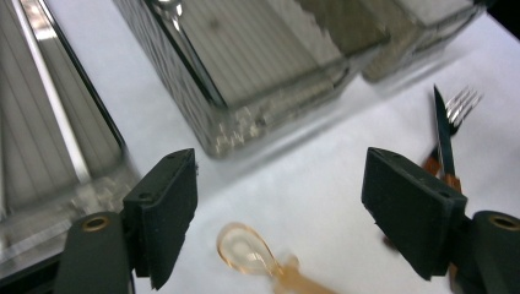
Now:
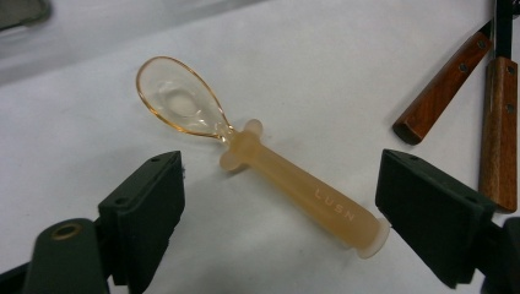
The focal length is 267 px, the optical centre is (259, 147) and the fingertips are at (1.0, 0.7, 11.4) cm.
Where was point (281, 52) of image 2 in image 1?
[300, 194]
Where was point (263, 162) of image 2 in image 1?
[303, 288]
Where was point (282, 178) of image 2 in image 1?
out of view
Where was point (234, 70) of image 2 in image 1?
[272, 215]
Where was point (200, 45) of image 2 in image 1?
[246, 200]
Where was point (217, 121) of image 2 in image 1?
[270, 263]
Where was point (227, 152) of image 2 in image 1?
[277, 283]
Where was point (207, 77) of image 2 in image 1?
[256, 226]
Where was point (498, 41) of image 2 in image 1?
[444, 163]
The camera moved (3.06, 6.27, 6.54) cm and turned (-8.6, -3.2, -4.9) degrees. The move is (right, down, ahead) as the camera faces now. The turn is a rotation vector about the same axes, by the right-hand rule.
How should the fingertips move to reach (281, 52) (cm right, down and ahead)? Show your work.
Match in image 1: (300, 194)
Lens distortion: small
Corrected for the turn = (300, 194) rotated by (8.6, 3.2, 4.9) degrees = (312, 158)
Parallax in y = 158 − 52 = 106 px
Pixels from centre = 158 − 147 = 11 px
Depth = (focal length × move down − pixels from centre × move ahead) ÷ parallax = (267 × 6.27 − 11 × 6.54) ÷ 106 = (1674.09 − 71.94) ÷ 106 = 1602.15 ÷ 106 = 15.1 cm
Right of the camera = (x − centre x) × depth ÷ focal length = (281 − 259) × 15.1 ÷ 267 = 1.2 cm
Down from the camera = (y − centre y) × depth ÷ focal length = (52 − 147) × 15.1 ÷ 267 = -5.4 cm
Offset = (right, down, depth) − fingertips = (1.2, -5.4, 15.1) − (1.0, 0.7, 11.4) = (0.2, -6.1, 3.7) cm
Between the fingers? no
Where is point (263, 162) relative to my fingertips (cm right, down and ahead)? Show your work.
Match in image 1: (303, 288)
Lens distortion: small
Corrected for the turn = (303, 288) rotated by (8.6, 3.2, 4.9) degrees = (305, 245)
Parallax in y = 245 − 162 = 83 px
Pixels from centre = 245 − 147 = 98 px
Depth = (focal length × move down − pixels from centre × move ahead) ÷ parallax = (267 × 6.27 − 98 × 6.54) ÷ 83 = (1674.09 − 640.92) ÷ 83 = 1033.17 ÷ 83 = 12.4 cm
Right of the camera = (x − centre x) × depth ÷ focal length = (263 − 259) × 12.4 ÷ 267 = 0.2 cm
Down from the camera = (y − centre y) × depth ÷ focal length = (162 − 147) × 12.4 ÷ 267 = 0.7 cm
Offset = (right, down, depth) − fingertips = (0.2, 0.7, 12.4) − (1.0, 0.7, 11.4) = (-0.8, 0.0, 1.0) cm
Between the fingers? maybe
